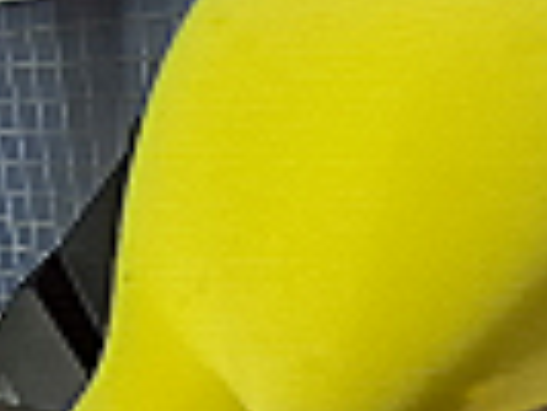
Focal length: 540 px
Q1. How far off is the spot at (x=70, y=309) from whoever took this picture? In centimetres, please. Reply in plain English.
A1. The spot at (x=70, y=309) appears at a camera distance of 52.8 cm.

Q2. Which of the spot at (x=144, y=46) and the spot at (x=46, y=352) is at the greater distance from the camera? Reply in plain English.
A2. Checking the spot at (x=144, y=46) against the spot at (x=46, y=352), the farther from the camera turns out to be the spot at (x=144, y=46).

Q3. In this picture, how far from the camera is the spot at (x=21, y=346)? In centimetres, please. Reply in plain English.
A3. The estimated depth of the spot at (x=21, y=346) from the camera is 53.9 cm.

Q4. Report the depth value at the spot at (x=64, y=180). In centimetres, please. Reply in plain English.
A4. The camera's distance to the spot at (x=64, y=180) comes out to 83.6 cm.

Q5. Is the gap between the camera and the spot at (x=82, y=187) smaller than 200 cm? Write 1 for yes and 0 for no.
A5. 1

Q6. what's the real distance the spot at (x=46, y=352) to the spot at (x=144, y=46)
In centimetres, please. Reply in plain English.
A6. Between the spot at (x=46, y=352) and the spot at (x=144, y=46), the distance is 41.7 cm.

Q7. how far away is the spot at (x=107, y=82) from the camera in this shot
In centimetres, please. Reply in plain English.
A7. From the lens, the spot at (x=107, y=82) is about 75.2 cm away.

